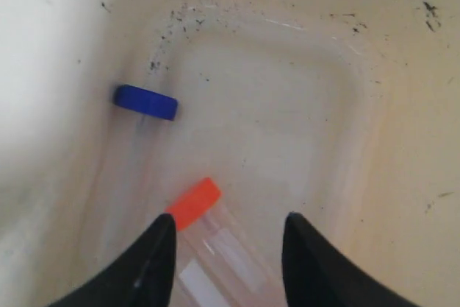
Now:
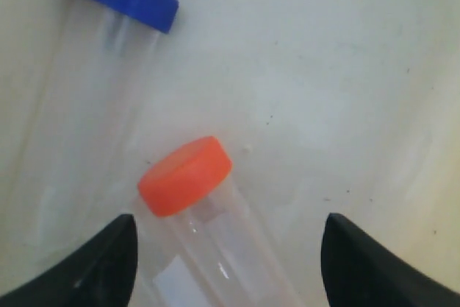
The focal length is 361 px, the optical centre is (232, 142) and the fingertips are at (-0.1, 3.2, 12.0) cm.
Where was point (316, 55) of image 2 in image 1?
[268, 119]
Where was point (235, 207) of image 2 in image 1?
[225, 220]
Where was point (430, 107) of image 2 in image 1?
[347, 140]
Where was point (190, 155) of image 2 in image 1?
[193, 187]
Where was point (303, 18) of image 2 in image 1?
[257, 99]
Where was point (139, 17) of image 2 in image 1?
[154, 114]
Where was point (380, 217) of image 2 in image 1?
[327, 217]
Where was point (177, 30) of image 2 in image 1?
[179, 118]
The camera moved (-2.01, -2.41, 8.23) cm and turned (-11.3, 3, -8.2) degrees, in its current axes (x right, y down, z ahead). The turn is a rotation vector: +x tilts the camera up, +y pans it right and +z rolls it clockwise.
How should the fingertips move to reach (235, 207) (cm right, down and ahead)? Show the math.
In image 1: (225, 220)
Lens distortion: small
With the camera's turn undone = (225, 220) rotated by (11.3, -3, 8.2) degrees = (201, 145)
Parallax in y = 145 - 207 = -62 px
Pixels from centre = 145 - 142 = 3 px
Depth = (focal length × move down - pixels from centre × move ahead) / parallax = (361 × (-2.41) - 3 × 8.23) / (-62) = (-870.01 - 24.69) / (-62) = -894.7 / (-62) = 14.4 cm
Right of the camera = (x - centre x) × depth / focal length = (235 - 232) × 14.4 / 361 = 0.1 cm
Down from the camera = (y - centre y) × depth / focal length = (207 - 142) × 14.4 / 361 = 2.6 cm
From the fingertips = (right, down, depth) - fingertips = (0.1, 2.6, 14.4) - (-0.1, 3.2, 12.0) = (0.2, -0.6, 2.4) cm
Between the fingers? no
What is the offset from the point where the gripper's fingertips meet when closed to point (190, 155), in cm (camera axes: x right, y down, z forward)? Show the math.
In image 1: (193, 187)
Lens distortion: small
With the camera's turn undone = (193, 187) rotated by (11.3, -3, 8.2) degrees = (173, 108)
Parallax in y = 108 - 155 = -47 px
Pixels from centre = 108 - 142 = -34 px
Depth = (focal length × move down - pixels from centre × move ahead) / parallax = (361 × (-2.41) - (-34) × 8.23) / (-47) = (-870.01 - (-279.82)) / (-47) = -590.19 / (-47) = 12.6 cm
Right of the camera = (x - centre x) × depth / focal length = (190 - 232) × 12.6 / 361 = -1.5 cm
Down from the camera = (y - centre y) × depth / focal length = (155 - 142) × 12.6 / 361 = 0.5 cm
From the fingertips = (right, down, depth) - fingertips = (-1.5, 0.5, 12.6) - (-0.1, 3.2, 12.0) = (-1.4, -2.7, 0.6) cm
Between the fingers? no
